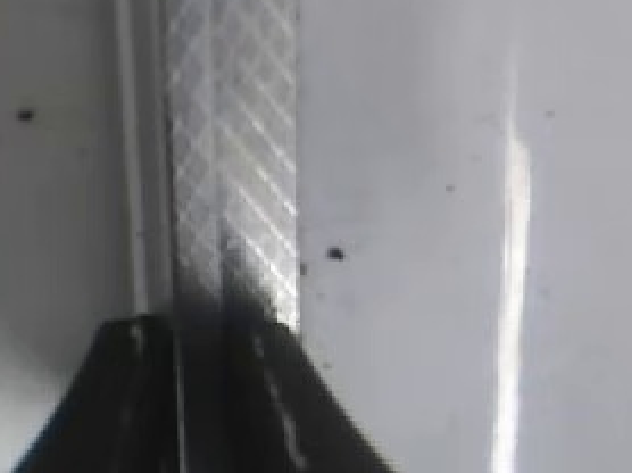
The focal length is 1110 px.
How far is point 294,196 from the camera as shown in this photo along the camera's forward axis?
0.120 metres

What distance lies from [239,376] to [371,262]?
0.032 metres

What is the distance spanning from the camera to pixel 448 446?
0.493ft

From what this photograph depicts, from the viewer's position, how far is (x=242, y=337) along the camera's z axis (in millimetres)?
116

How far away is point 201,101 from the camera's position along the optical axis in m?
0.112

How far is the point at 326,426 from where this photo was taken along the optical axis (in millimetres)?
99

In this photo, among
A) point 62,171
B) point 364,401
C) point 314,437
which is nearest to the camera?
point 314,437

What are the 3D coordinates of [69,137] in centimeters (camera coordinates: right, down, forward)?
(-2.6, -1.0, 11.6)

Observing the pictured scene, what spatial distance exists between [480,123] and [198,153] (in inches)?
1.49

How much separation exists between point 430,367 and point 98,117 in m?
0.054

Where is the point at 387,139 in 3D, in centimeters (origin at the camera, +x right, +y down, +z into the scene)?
(0.8, -1.1, 13.0)

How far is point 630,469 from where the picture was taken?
165 millimetres

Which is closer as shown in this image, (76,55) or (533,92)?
(76,55)

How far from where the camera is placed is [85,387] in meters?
0.103

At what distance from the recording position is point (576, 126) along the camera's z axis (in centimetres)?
14.0

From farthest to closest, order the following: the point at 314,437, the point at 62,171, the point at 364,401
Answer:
the point at 364,401 → the point at 62,171 → the point at 314,437

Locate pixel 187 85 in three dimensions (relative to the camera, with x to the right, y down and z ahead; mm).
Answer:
(-13, -15, 111)

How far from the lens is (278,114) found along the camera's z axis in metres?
0.117

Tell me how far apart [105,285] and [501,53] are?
0.173 feet

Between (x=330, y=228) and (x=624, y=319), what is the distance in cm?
4.5

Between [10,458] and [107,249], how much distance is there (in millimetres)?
27

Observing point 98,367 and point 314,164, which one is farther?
point 314,164
